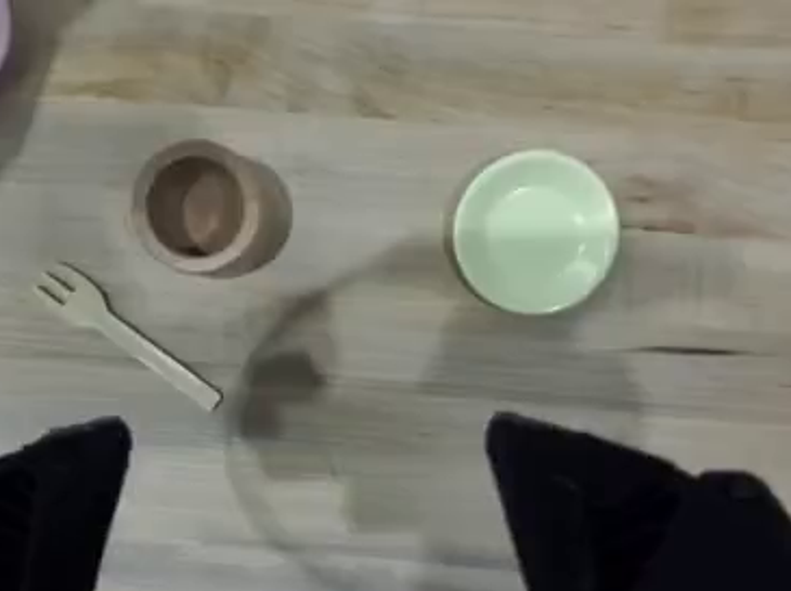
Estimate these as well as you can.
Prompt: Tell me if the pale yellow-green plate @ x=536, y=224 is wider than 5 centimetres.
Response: Yes.

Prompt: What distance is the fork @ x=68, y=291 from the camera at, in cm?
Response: 41.4

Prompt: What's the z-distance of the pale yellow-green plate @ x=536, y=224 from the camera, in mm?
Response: 393

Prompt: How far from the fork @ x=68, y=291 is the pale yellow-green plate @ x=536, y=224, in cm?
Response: 24.1

